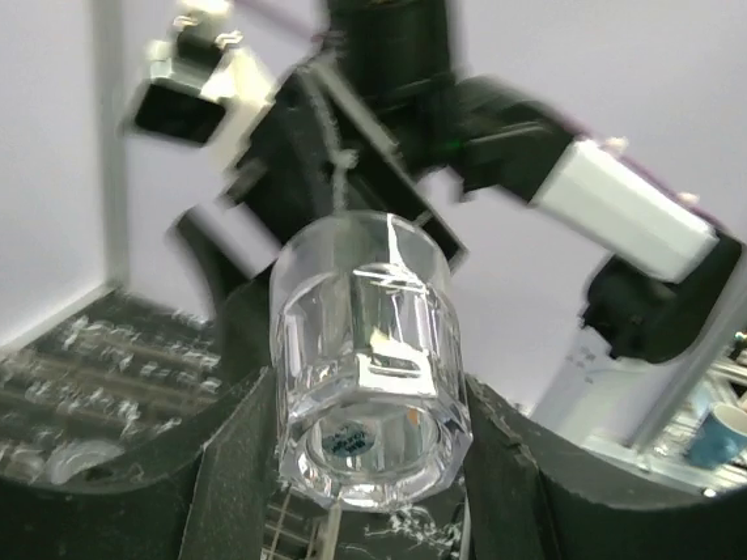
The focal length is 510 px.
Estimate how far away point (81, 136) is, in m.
0.809
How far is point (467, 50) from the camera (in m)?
0.677
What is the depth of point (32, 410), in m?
0.683
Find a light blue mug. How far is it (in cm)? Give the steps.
Position in the image: (729, 428)
Endpoints: (692, 465), (745, 412)
Size in pixels = √((745 − 692)² + (465 − 412)²) = 75 px
Physical size ≈ 13.0 cm
Depth = focal length × physical size ÷ size in pixels = 510 × 13.0 ÷ 75 = 88.4 cm
